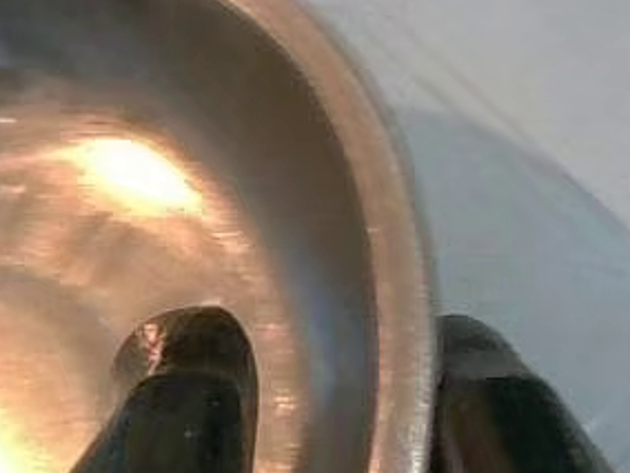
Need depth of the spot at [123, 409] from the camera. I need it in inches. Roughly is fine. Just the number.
3
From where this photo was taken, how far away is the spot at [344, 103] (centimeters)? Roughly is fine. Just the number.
11
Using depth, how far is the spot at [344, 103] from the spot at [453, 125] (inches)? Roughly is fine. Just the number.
1
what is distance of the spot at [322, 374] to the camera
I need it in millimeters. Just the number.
118
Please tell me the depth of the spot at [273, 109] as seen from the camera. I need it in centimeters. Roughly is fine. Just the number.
13
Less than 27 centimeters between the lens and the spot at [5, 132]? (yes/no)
yes
